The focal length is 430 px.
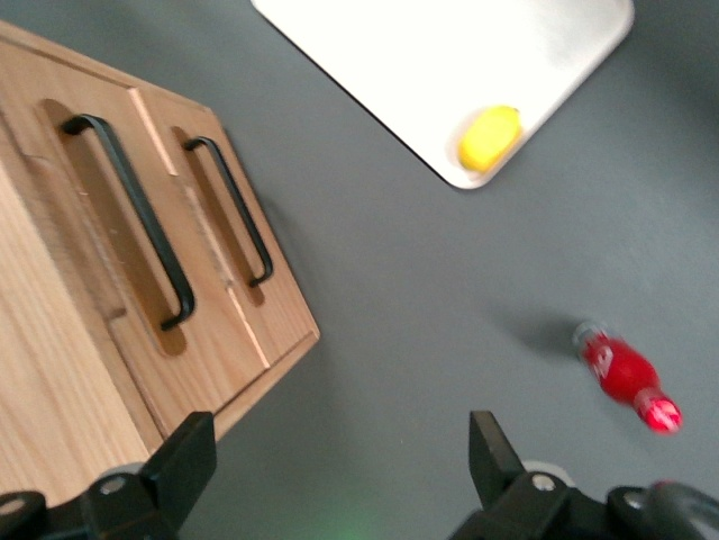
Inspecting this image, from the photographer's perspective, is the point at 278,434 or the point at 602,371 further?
the point at 278,434

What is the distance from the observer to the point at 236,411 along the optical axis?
362 millimetres

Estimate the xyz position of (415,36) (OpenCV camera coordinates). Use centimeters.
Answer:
(6.0, -27.7, 51.0)

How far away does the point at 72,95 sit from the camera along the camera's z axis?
13.45 inches

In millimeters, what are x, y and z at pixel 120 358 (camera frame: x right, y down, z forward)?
(-157, 57, 277)

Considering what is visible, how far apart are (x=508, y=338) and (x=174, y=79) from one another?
0.559 metres

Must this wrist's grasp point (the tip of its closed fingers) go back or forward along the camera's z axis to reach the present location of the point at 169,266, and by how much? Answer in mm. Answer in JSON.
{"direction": "forward", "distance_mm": 159}

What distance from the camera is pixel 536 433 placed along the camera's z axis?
564 mm

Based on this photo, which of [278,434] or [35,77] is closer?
[35,77]

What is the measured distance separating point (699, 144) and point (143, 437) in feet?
1.960

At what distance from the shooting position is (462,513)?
60.4 cm

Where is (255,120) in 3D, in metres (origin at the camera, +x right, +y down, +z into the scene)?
(-0.144, -0.197, 0.568)

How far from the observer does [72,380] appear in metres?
0.270

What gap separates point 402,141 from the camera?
0.535 m

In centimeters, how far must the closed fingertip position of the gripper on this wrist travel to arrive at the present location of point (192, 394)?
21.1

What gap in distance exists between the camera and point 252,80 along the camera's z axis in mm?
559

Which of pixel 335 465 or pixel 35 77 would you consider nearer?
pixel 35 77

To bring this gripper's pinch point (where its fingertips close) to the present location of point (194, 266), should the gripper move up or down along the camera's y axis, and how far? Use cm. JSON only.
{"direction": "up", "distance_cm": 5.7}

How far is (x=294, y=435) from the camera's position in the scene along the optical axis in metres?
0.637

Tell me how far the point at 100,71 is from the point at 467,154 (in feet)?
1.218

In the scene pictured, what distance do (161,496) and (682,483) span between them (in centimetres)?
65.4

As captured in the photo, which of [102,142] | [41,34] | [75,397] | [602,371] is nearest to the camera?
[75,397]

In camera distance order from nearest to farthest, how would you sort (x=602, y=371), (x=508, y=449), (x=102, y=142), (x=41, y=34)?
(x=508, y=449) → (x=102, y=142) → (x=602, y=371) → (x=41, y=34)

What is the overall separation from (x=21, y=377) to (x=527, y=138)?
1.711 feet

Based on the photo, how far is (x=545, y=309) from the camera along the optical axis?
1.757 feet

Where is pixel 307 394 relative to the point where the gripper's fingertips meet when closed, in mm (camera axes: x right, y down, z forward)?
(-73, 124, 466)

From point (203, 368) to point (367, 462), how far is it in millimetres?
362
